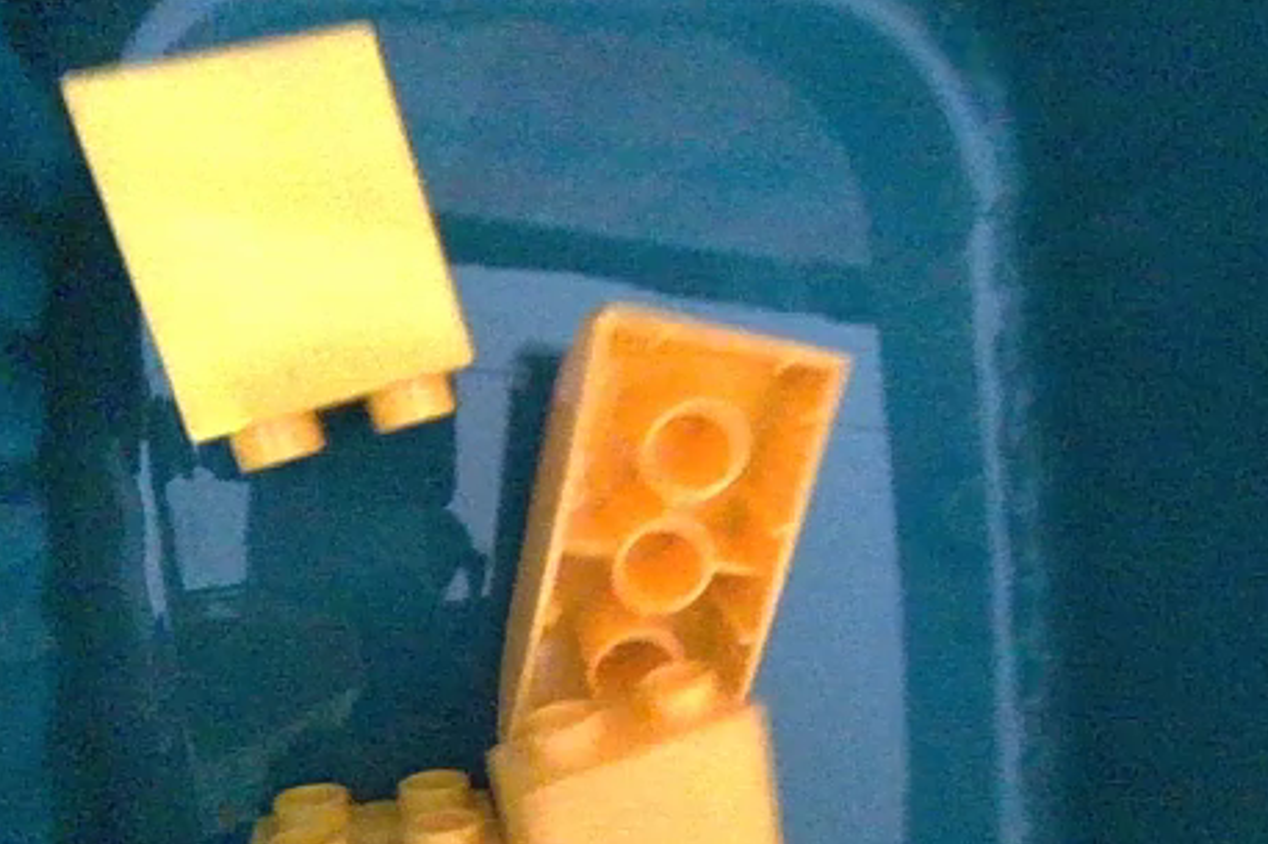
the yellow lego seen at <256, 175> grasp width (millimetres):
31
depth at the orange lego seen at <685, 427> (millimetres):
135
